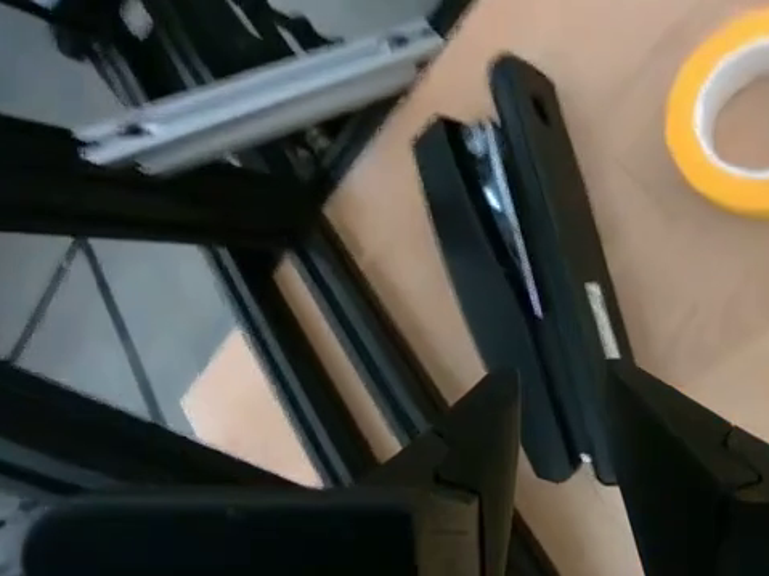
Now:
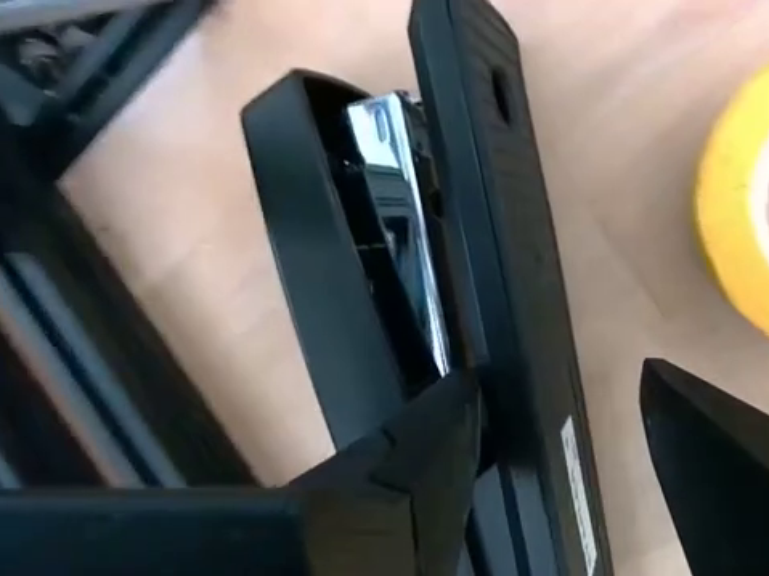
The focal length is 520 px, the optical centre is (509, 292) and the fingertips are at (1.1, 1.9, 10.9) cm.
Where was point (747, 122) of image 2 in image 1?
[684, 88]
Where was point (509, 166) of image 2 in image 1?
[548, 148]
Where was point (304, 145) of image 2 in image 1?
[445, 159]
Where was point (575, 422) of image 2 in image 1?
[602, 286]
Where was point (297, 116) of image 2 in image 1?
[441, 143]
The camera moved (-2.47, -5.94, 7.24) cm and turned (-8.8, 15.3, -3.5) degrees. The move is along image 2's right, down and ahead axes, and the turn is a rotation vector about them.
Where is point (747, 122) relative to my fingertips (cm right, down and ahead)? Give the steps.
Match in image 1: (684, 88)
Lens distortion: small
Corrected for the turn = (684, 88) rotated by (8.8, -15.3, 3.5) degrees = (560, 11)
Parallax in x = 560 - 747 = -187 px
Pixels from centre = 560 - 509 = 51 px
Depth = (focal length * move right - pixels from centre * move ahead) / parallax = (520 * (-2.47) - 51 * 7.24) / (-187) = (-1284.4 - 369.24) / (-187) = -1653.64 / (-187) = 8.8 cm
Right of the camera = (x - centre x) * depth / focal length = (747 - 509) * 8.8 / 520 = 4.0 cm
Down from the camera = (y - centre y) * depth / focal length = (122 - 292) * 8.8 / 520 = -2.9 cm
Offset = (right, down, depth) - fingertips = (4.0, -2.9, 8.8) - (1.1, 1.9, 10.9) = (2.9, -4.8, -2.1) cm
Would closing now pinch that exact spot? no
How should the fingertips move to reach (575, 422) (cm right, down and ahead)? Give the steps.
Match in image 1: (602, 286)
Lens distortion: small
Corrected for the turn = (602, 286) rotated by (8.8, -15.3, 3.5) degrees = (465, 207)
Parallax in y = 207 - 422 = -215 px
Pixels from centre = 207 - 292 = -85 px
Depth = (focal length * move down - pixels from centre * move ahead) / parallax = (520 * (-5.94) - (-85) * 7.24) / (-215) = (-3088.8 - (-615.4)) / (-215) = -2473.4 / (-215) = 11.5 cm
Right of the camera = (x - centre x) * depth / focal length = (575 - 509) * 11.5 / 520 = 1.5 cm
Down from the camera = (y - centre y) * depth / focal length = (422 - 292) * 11.5 / 520 = 2.9 cm
Offset = (right, down, depth) - fingertips = (1.5, 2.9, 11.5) - (1.1, 1.9, 10.9) = (0.4, 1.0, 0.6) cm
Would closing now pinch that exact spot? maybe
